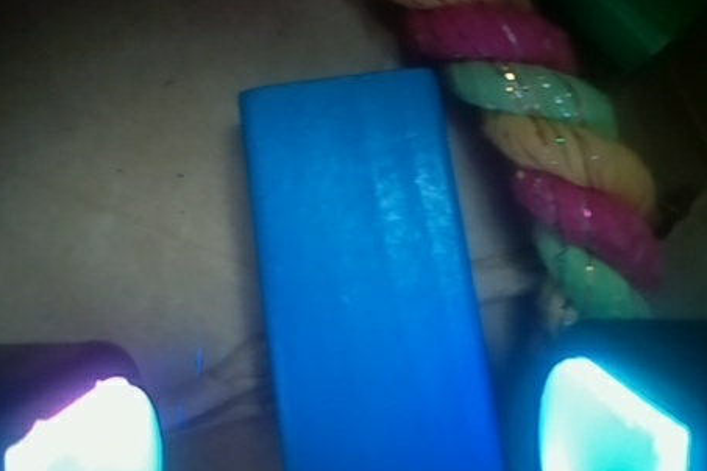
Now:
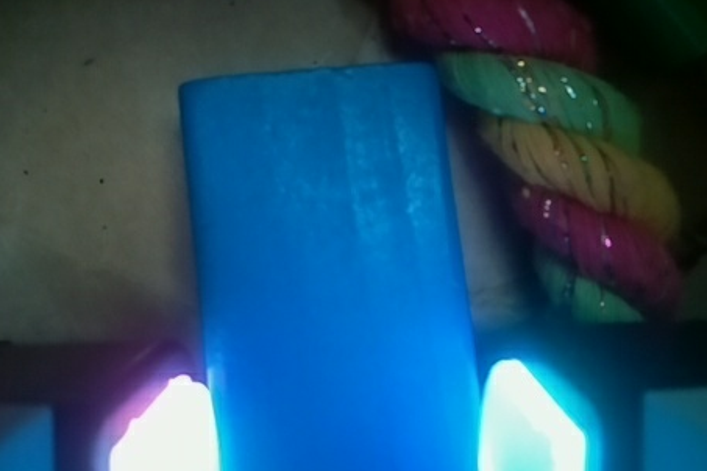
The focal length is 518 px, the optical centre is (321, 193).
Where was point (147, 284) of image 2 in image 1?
[216, 257]
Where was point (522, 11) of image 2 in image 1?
[504, 26]
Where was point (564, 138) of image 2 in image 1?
[545, 124]
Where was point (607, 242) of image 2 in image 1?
[588, 212]
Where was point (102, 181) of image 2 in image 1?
[179, 176]
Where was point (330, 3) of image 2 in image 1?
[357, 31]
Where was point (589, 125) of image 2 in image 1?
[566, 114]
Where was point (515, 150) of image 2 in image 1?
[507, 138]
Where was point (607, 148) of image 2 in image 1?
[581, 132]
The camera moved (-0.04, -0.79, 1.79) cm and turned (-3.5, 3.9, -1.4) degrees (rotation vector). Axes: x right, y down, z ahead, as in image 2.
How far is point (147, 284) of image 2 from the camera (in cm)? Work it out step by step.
Match in image 1: (216, 257)
Lens distortion: small
With the camera's turn undone = (216, 257) rotated by (3.5, -3.9, 1.4) degrees = (178, 223)
Shift in y = 223 - 284 = -61 px
Pixels from centre = 223 - 193 = 30 px
Depth = (focal length * move down - pixels from centre * move ahead) / shift = (518 * (-0.79) - 30 * 1.79) / (-61) = (-409.22 - 53.7) / (-61) = -462.92 / (-61) = 7.6 cm
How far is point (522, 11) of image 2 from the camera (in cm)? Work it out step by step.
Match in image 1: (504, 26)
Lens distortion: small
With the camera's turn undone = (504, 26) rotated by (3.5, -3.9, 1.4) degrees = (473, -1)
Shift in x = 473 - 522 = -49 px
Pixels from centre = 473 - 321 = 152 px
Depth = (focal length * move right - pixels from centre * move ahead) / shift = (518 * (-0.04) - 152 * 1.79) / (-49) = (-20.72 - 272.08) / (-49) = -292.8 / (-49) = 6.0 cm
